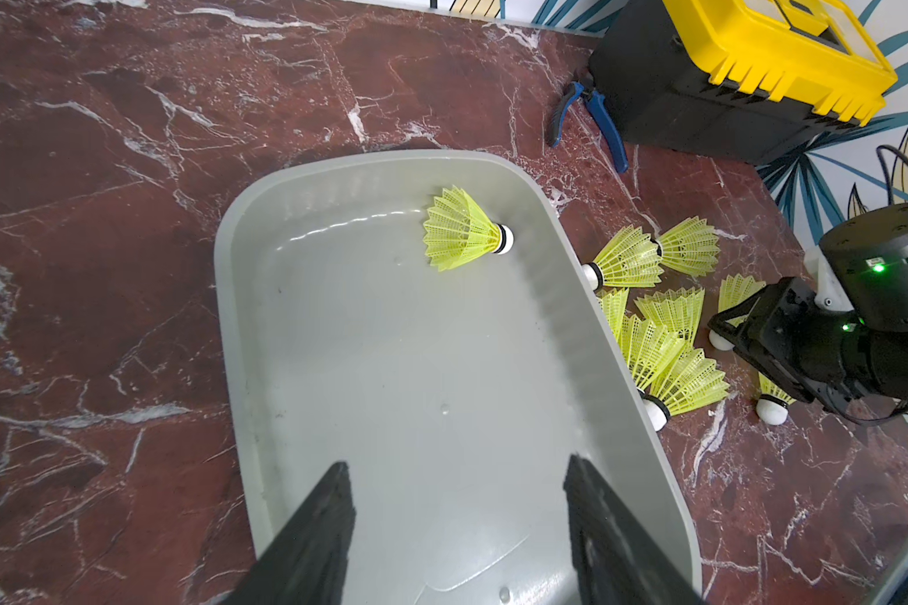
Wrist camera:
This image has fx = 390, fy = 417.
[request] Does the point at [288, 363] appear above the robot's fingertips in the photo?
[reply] Yes.
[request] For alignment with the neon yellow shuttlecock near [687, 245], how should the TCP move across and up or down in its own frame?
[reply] It's 25.4 centimeters right and 9.9 centimeters down.
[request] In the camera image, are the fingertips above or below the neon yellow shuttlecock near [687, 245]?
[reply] The fingertips appear below the neon yellow shuttlecock near [687, 245] in the camera image.
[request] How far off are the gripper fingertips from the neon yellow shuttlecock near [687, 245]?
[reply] 42.8 centimeters from the fingertips.
